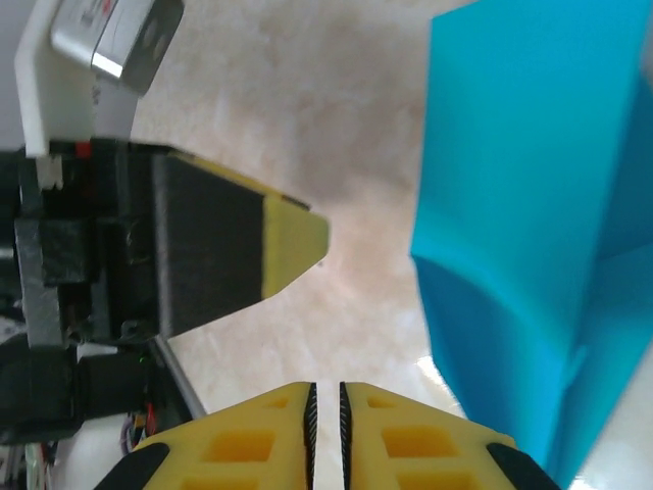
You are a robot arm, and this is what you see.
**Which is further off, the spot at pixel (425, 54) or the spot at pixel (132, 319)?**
spot at pixel (425, 54)

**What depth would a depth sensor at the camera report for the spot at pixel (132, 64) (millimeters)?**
135

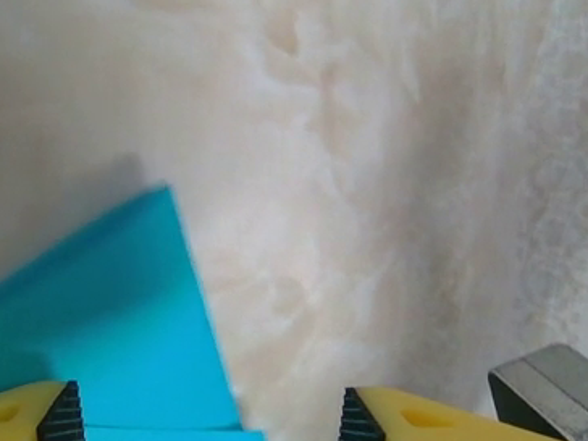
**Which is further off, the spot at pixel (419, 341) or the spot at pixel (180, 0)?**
spot at pixel (419, 341)

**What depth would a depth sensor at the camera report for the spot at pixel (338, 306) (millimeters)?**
174

